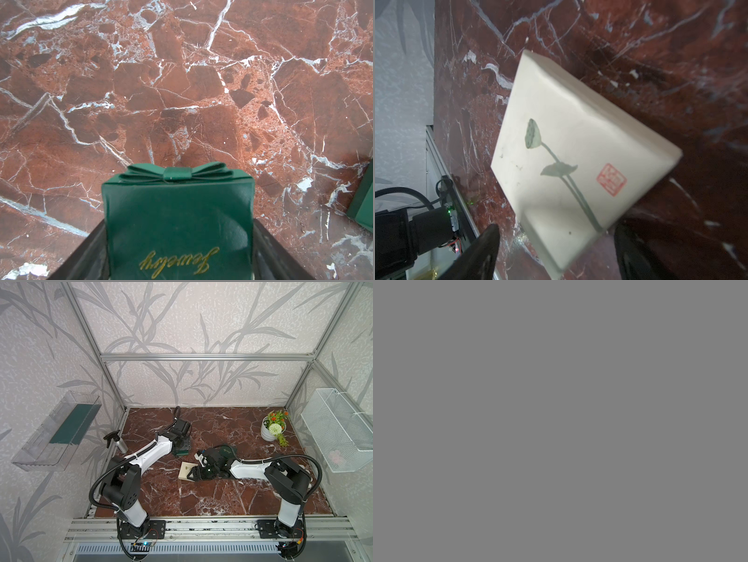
If I wanted my jaws lined up with the cream box at pixel x=569, y=135, how far would I slide sideways in millimetres? Just the number. Positive means left. -6
In this camera frame, is the cream box at pixel x=569, y=135 above or below where the gripper is pointing, i.e. should it move up or down? up
the depth at the cream box at pixel x=569, y=135 in millimetres? Just the number. 70
